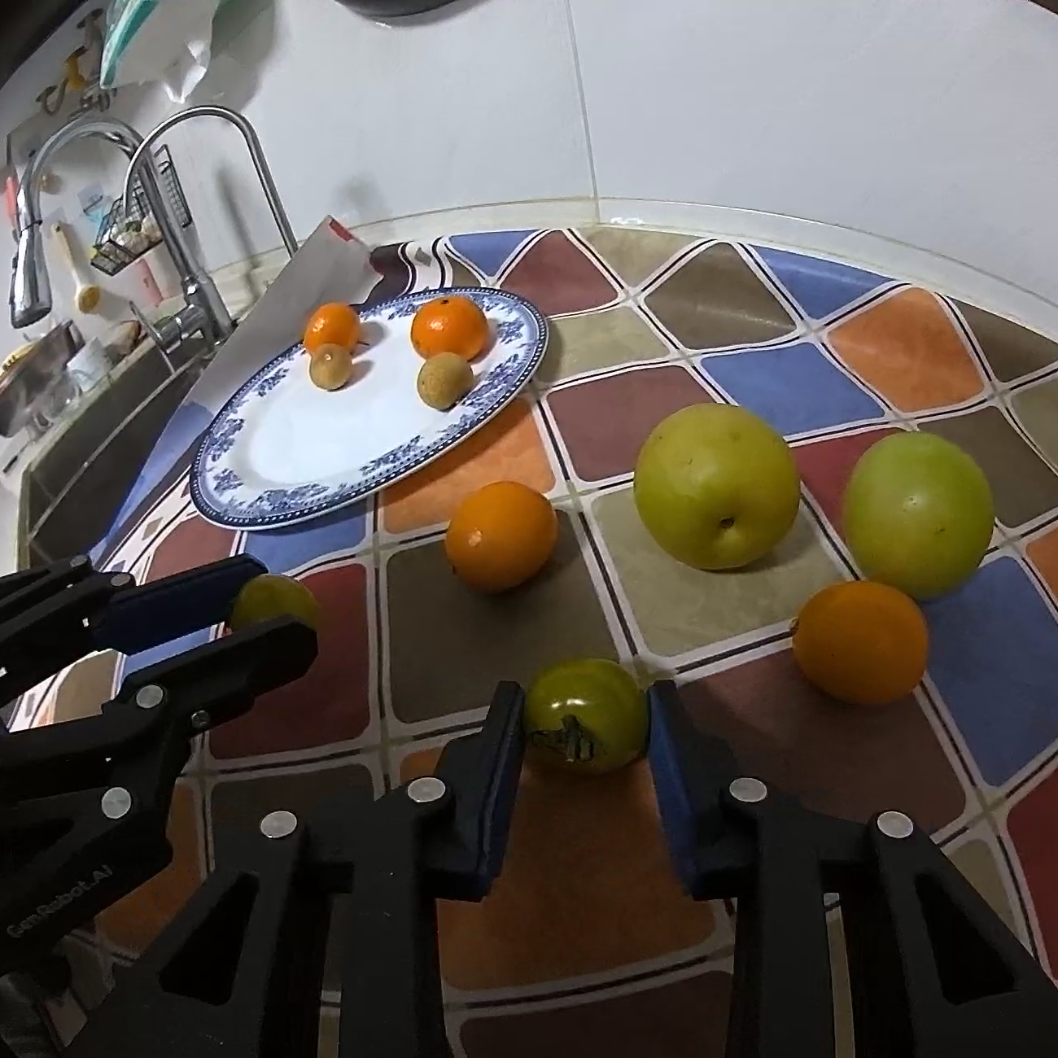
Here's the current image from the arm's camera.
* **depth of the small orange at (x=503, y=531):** 0.14 metres
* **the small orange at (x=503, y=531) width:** 0.03 metres
